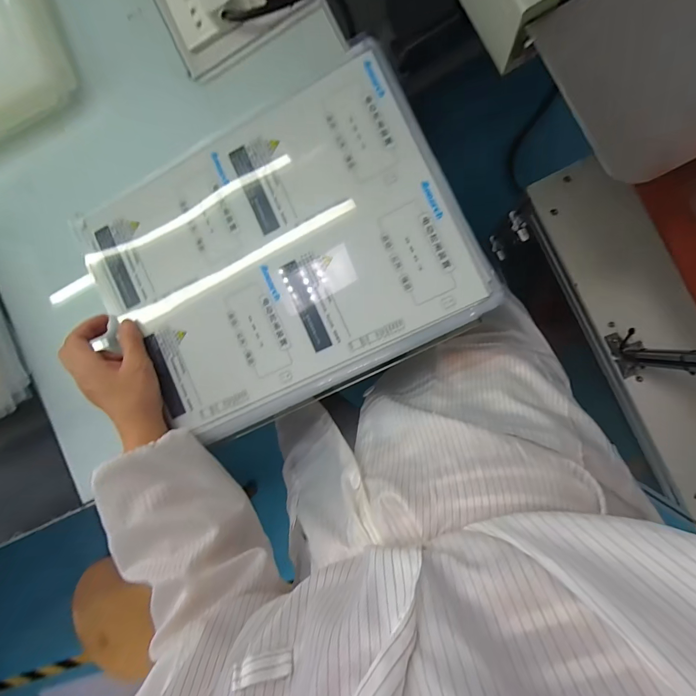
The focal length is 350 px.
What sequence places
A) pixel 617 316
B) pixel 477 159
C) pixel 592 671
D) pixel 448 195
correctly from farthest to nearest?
pixel 477 159 → pixel 617 316 → pixel 448 195 → pixel 592 671

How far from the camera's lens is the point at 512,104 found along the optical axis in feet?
2.489

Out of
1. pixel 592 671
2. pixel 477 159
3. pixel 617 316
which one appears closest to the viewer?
pixel 592 671

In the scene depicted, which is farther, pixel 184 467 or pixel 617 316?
pixel 617 316

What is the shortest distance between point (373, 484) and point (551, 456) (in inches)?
5.59

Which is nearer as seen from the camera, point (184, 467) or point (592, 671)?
point (592, 671)

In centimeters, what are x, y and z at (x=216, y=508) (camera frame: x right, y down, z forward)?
(-13.2, 16.1, 35.6)

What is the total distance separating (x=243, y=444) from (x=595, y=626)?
119.2 centimetres

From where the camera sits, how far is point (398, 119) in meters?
0.349

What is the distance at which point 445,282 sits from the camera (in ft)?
1.121

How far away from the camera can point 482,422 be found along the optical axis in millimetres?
343

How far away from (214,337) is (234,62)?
318 mm

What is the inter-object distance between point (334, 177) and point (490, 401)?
0.282 meters

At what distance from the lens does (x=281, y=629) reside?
0.709 feet

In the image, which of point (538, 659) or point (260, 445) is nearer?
point (538, 659)

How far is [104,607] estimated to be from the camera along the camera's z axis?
87.4 cm

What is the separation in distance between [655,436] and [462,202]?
0.653 metres

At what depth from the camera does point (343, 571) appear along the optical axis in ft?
0.814

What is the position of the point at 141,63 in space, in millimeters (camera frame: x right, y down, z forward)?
(-312, -430, 536)

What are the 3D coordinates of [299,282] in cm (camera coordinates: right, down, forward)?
(-5.0, -6.8, 36.7)

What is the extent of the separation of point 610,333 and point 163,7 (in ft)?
2.545

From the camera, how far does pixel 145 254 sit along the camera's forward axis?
0.401 meters

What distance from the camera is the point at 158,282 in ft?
1.313
